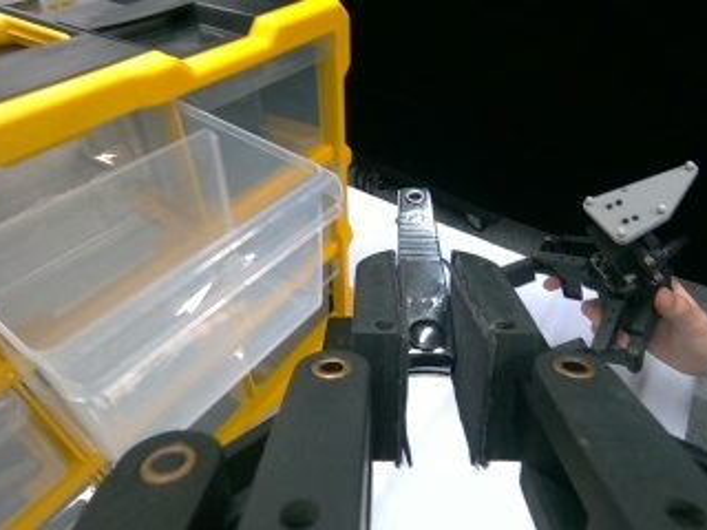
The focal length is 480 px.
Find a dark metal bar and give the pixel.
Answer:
(414,266)

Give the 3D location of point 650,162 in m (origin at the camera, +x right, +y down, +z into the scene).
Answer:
(0.762, -0.264, 1.191)

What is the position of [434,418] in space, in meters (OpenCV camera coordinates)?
(0.074, 0.139, 0.432)

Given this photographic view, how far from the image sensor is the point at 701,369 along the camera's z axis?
37.5 cm

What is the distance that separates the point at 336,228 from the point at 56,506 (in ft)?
0.880

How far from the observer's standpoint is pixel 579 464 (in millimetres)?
54

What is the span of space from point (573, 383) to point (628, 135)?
53.02 inches

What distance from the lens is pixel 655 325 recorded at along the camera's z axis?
13.60 inches

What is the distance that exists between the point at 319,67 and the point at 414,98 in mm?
1218

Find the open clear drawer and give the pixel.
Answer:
[127,266]

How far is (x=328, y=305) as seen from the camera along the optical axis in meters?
0.480

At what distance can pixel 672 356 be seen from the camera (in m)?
0.380

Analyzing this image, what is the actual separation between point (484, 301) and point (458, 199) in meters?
1.575

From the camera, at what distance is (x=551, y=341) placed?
19.35 inches

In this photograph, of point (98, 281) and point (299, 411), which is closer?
point (299, 411)

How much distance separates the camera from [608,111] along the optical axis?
3.847ft

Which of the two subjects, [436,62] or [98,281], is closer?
[98,281]

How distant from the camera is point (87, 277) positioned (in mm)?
209

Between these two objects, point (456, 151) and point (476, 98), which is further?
point (456, 151)
